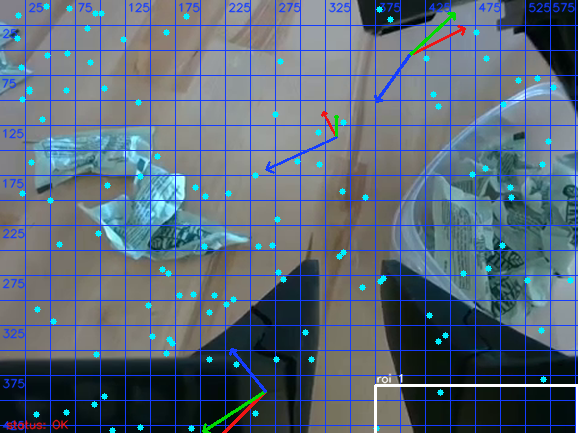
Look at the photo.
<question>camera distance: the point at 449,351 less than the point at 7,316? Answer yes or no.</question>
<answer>Yes.</answer>
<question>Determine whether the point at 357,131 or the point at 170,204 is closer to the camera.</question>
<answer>The point at 170,204.</answer>
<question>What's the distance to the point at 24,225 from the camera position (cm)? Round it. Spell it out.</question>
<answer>Nineteen centimetres.</answer>
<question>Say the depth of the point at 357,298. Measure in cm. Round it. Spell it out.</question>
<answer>Eighteen centimetres.</answer>
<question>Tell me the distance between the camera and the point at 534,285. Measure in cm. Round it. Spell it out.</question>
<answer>Sixteen centimetres.</answer>
